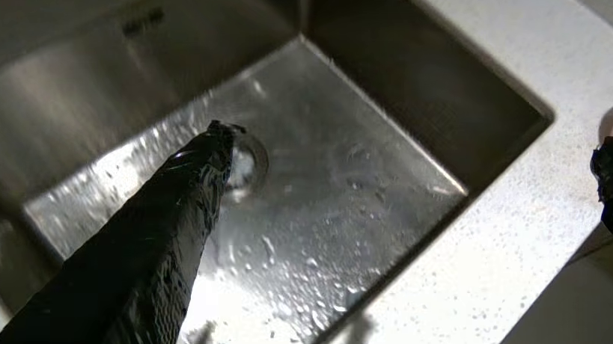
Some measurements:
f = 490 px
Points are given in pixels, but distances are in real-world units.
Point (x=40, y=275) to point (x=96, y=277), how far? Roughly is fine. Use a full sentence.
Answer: The distance from point (x=40, y=275) to point (x=96, y=277) is 513 millimetres.
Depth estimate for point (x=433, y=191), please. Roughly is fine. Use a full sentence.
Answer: In this image, the depth of point (x=433, y=191) is roughly 687 millimetres.
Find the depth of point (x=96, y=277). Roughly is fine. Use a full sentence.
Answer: The picture puts point (x=96, y=277) at a depth of 84 millimetres.
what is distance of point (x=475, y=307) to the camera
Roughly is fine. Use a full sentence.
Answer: Point (x=475, y=307) appears at a camera distance of 395 millimetres.
